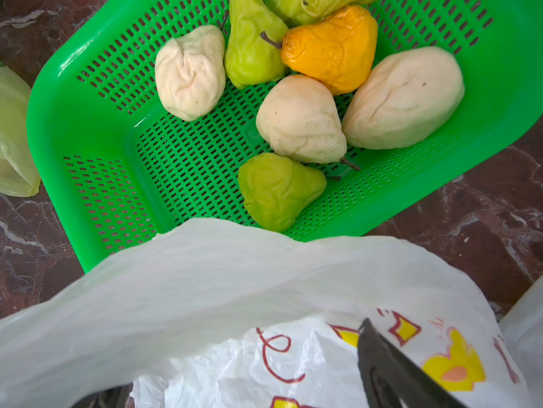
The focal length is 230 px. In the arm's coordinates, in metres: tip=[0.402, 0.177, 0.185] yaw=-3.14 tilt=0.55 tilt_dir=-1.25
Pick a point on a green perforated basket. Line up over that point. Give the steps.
Green perforated basket: pixel (74, 116)
Going straight down, the gripper lands at: (274, 261)
Offset right in the image ≈ -0.203 m
Offset up in the image ≈ 0.143 m
Image right, in the arm's axes = (cos(yaw), sin(yaw)) = (cos(-3.14), sin(-3.14)) = (-1.000, -0.002)
Image up, in the arm's axes = (-sin(yaw), cos(yaw)) = (0.002, -1.000)
Move = offset right × image right + offset up × image up = -0.203 × (-1.000, -0.002) + 0.143 × (0.002, -1.000) = (0.203, -0.143) m
Goal = tip + move = (0.402, 0.177) + (0.203, -0.143) = (0.605, 0.034) m
Length of the move = √(0.203² + (-0.143)²) = 0.248 m
Lined up already (within 0.02 m)? 0.248 ≥ 0.02, so no
